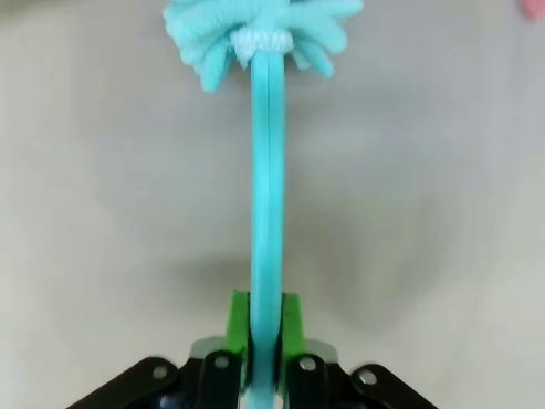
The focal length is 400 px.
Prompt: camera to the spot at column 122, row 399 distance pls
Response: 3.4 inches

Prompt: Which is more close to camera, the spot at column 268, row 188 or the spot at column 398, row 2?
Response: the spot at column 268, row 188

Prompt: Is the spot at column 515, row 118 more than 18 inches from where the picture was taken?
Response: nope

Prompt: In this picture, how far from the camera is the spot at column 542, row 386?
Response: 8.8 inches

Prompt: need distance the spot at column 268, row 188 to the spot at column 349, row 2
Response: 2.9 inches

